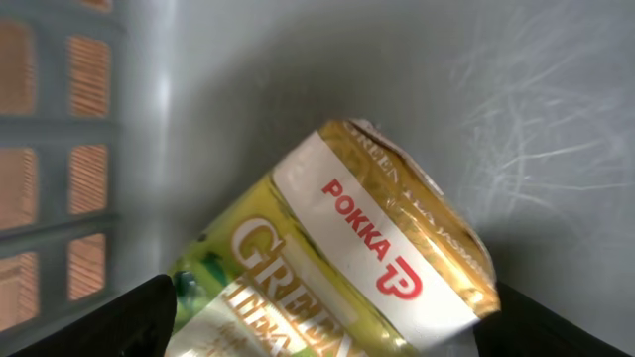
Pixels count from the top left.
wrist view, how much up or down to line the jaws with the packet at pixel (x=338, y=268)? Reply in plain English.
You need 2.0 cm up.
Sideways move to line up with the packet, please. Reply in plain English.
About 0.6 cm to the right.
